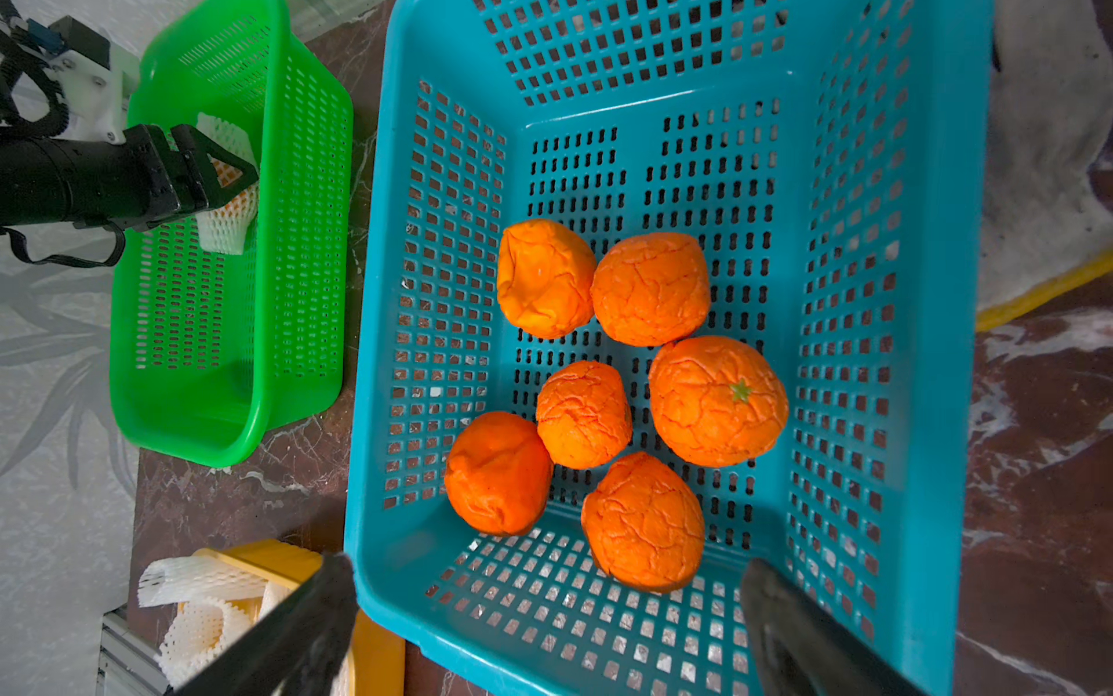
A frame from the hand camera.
Q1. How much distance separates the camera from the blue basket (cm)?
A1. 23.4 centimeters.

Q2. In the actual world, the bare orange at pixel (585,428) is how far from the blue basket at pixel (774,126) (cm)?
A2. 20.2 centimeters.

Q3. gripper aperture needed for the small round orange at pixel (500,465) (cm)?
A3. 6.4 centimeters.

Q4. I need the width of the bare orange at pixel (585,428). In cm, please.
A4. 5.4 centimeters.

